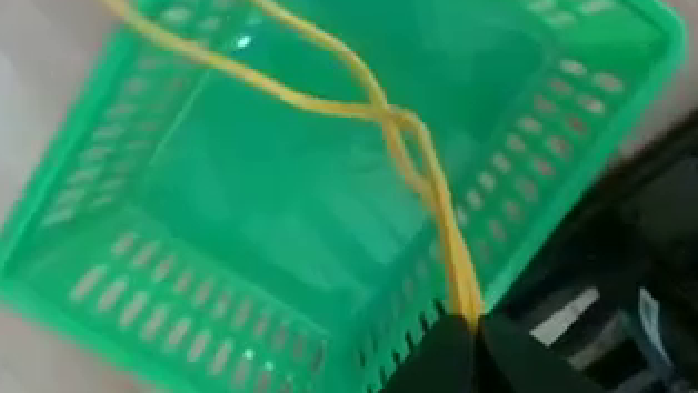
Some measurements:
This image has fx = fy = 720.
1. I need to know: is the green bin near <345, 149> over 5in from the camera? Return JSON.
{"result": true}
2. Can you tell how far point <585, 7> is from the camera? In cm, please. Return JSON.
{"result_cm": 18.7}
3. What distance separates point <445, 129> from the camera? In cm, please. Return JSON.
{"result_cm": 23.0}
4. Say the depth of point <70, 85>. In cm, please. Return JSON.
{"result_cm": 23.4}
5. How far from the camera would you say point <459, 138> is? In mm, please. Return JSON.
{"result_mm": 231}
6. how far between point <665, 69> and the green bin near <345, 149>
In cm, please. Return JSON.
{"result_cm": 10.1}
